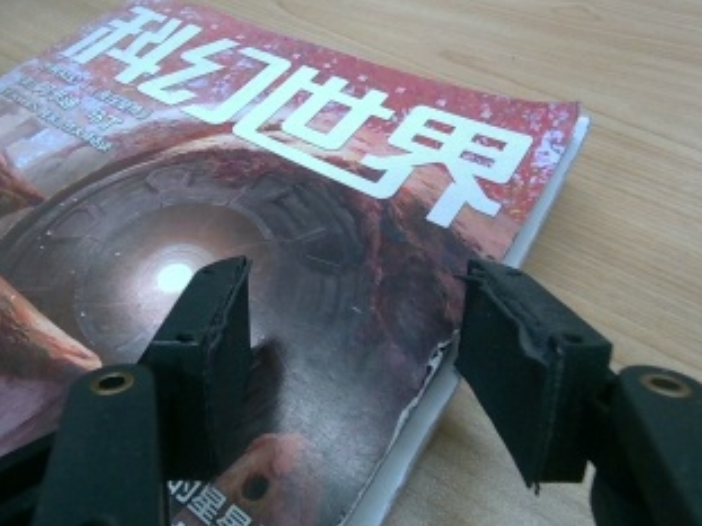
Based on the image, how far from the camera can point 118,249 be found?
0.407ft

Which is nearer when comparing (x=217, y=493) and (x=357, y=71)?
(x=217, y=493)

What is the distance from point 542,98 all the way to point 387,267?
0.389 ft

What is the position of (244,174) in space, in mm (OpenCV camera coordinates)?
(-31, -25, 139)

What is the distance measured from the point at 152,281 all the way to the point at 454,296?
73 mm

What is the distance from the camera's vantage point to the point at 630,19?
0.22 m

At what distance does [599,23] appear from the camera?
0.731 ft

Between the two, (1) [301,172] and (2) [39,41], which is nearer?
(1) [301,172]

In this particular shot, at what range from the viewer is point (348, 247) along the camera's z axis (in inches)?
4.82

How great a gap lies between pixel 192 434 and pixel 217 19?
17.1 cm

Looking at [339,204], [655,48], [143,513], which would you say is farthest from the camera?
[655,48]

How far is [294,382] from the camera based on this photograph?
0.10m

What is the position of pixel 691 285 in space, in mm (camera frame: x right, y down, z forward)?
(96, 6, 145)

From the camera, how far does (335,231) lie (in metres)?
0.13

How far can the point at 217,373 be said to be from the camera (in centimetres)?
7.1

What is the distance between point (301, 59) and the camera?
0.559ft

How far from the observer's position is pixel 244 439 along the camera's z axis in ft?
0.31

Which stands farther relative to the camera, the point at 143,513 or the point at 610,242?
the point at 610,242

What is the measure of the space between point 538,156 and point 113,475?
125mm

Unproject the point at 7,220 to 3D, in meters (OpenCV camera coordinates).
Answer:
(-0.096, -0.012, 0.130)

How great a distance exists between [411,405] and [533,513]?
4.1 centimetres

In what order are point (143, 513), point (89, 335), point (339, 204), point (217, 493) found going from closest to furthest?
point (143, 513)
point (217, 493)
point (89, 335)
point (339, 204)

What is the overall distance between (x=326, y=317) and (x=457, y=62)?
0.15 metres
